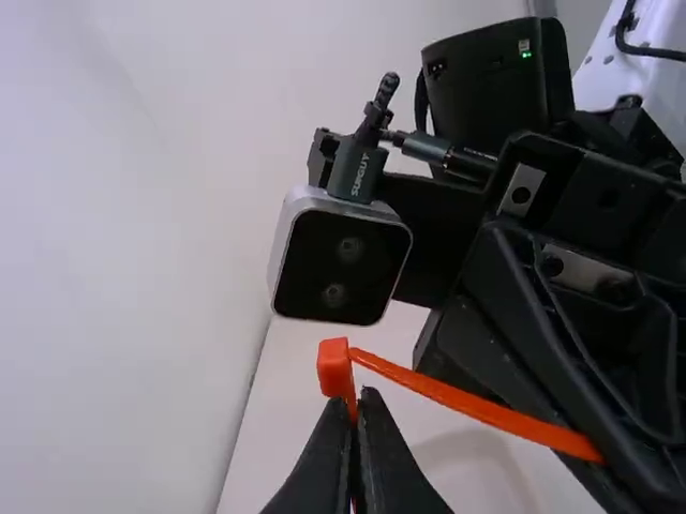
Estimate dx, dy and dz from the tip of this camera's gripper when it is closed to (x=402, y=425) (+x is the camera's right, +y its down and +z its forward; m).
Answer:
(0.069, 0.193, 0.482)

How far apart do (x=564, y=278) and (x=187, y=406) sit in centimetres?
63.6

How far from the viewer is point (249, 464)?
63.3 cm

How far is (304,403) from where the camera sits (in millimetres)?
710

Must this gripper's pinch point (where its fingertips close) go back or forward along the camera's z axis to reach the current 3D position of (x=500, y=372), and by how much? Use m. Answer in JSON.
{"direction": "forward", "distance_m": 0.019}

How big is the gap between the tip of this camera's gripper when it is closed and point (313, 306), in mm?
57

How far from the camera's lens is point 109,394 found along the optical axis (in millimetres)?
508

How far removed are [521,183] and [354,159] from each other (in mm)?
57

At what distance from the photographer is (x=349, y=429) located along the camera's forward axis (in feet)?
0.251

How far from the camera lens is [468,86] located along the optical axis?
7.73 inches

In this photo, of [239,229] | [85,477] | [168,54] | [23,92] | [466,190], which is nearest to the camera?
[466,190]

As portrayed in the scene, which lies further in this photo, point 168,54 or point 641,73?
point 168,54

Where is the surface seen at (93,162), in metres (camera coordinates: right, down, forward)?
(-0.404, -0.155, 0.649)

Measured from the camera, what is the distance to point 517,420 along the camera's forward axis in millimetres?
87

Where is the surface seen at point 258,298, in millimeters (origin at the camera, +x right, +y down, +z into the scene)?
(-232, 93, 1040)

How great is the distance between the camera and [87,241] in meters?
0.572

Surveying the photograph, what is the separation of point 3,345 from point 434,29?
84.0 centimetres

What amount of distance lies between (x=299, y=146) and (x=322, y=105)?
0.097 meters

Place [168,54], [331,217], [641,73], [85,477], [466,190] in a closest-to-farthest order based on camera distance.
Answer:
[331,217], [466,190], [641,73], [85,477], [168,54]

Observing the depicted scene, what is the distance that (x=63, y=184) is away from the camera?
57.1 cm

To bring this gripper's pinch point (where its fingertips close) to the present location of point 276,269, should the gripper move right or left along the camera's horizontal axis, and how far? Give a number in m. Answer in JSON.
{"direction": "left", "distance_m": 0.026}

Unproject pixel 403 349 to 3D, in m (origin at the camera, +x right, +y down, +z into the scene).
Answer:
(0.090, 0.155, 0.734)

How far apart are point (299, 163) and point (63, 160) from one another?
442mm

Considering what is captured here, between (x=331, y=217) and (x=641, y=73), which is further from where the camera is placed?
(x=641, y=73)

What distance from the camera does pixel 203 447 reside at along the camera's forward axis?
0.632 meters

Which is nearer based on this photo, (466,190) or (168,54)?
(466,190)
